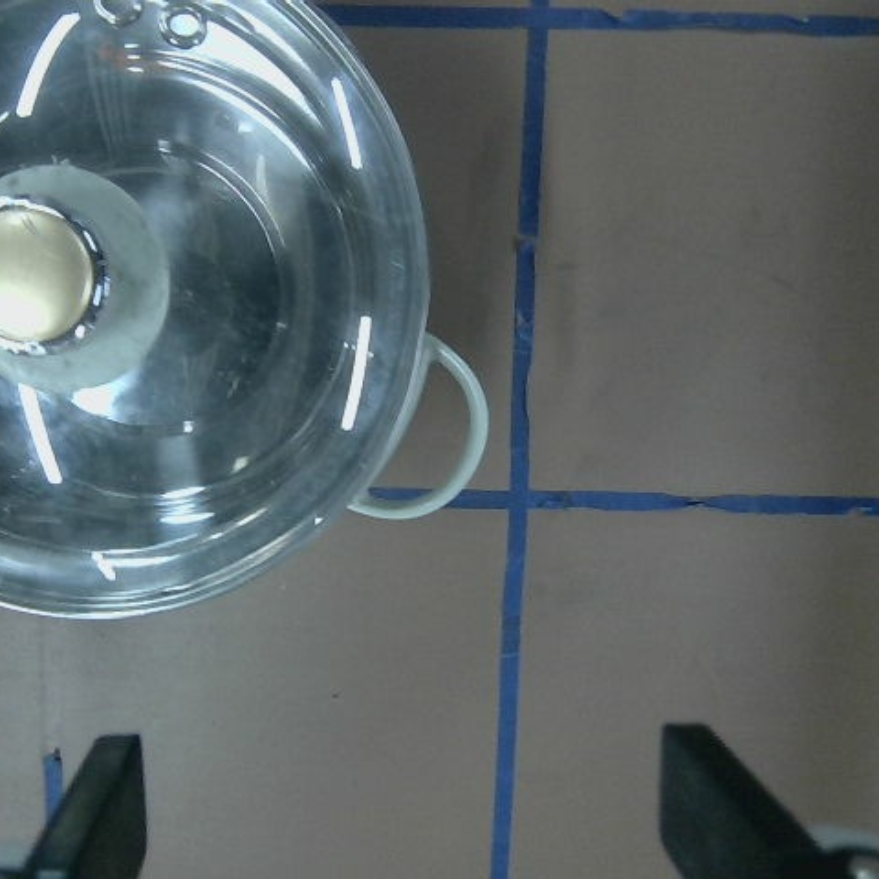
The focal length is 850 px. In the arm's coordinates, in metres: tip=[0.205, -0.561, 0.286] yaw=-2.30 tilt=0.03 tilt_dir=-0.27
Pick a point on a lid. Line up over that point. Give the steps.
Lid: at (86, 260)
Going straight down, the gripper lands at: (366, 514)
Error right in the picture ~ -0.082 m
Error up in the picture ~ 0.105 m
Picture right, in the arm's axes = (cos(yaw), sin(yaw)) = (cos(-2.30), sin(-2.30)) = (-0.666, -0.746)
Picture up, in the arm's axes = (-sin(yaw), cos(yaw)) = (0.746, -0.666)
Move = error right * picture right + error up * picture up = -0.082 * (-0.666, -0.746) + 0.105 * (0.746, -0.666) = (0.133, -0.009) m
New position = tip + move = (0.205, -0.561) + (0.133, -0.009) = (0.338, -0.570) m
Distance to move = sqrt(0.133**2 + (-0.009)**2) = 0.133 m
Lined up to begin with (within 0.02 m)? 0.133 >= 0.02, so no
